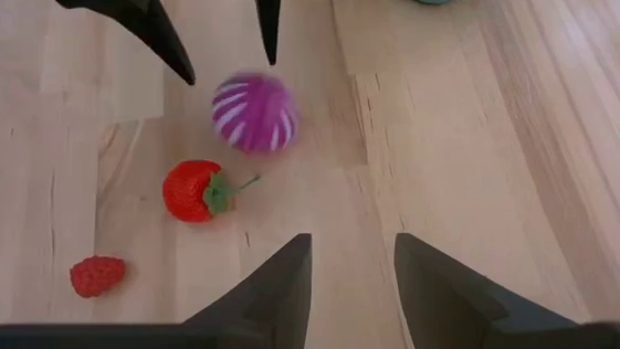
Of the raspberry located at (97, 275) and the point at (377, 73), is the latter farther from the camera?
Yes.
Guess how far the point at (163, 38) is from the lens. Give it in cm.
20.3
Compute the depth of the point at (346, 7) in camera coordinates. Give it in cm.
29.7
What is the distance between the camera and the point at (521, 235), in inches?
8.9
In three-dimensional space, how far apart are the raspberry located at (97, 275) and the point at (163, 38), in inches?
5.5
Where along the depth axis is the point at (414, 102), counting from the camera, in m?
0.264
